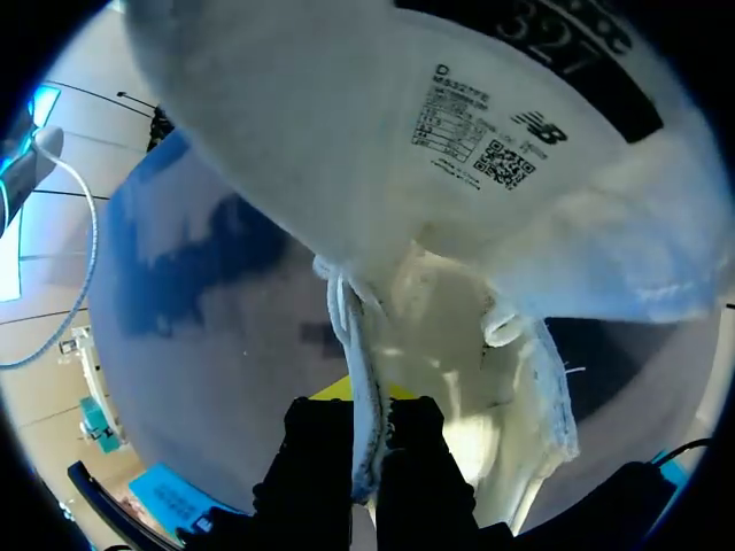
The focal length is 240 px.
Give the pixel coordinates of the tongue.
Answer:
(484, 138)

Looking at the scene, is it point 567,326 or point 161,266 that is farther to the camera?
point 161,266

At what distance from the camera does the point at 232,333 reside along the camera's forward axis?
0.20 meters

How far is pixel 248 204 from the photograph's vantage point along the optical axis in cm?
18.9

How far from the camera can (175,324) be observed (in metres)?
0.22

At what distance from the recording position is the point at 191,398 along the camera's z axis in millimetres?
227

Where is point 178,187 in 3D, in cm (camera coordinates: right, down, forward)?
(-22.5, -11.3, 21.3)

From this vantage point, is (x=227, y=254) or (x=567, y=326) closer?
(x=567, y=326)

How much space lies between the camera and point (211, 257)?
7.92 inches

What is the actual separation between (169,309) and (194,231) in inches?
4.19

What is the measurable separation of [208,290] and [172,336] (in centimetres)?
10.5

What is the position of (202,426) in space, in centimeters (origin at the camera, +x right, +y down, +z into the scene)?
(-21.8, 19.5, 22.8)

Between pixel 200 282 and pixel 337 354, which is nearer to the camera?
pixel 337 354

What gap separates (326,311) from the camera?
6.97 inches

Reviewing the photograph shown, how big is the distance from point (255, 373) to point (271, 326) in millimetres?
54

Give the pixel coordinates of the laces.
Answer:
(364,412)

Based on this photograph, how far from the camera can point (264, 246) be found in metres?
0.19

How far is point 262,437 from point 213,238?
21.2 cm

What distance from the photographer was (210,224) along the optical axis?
20.0cm
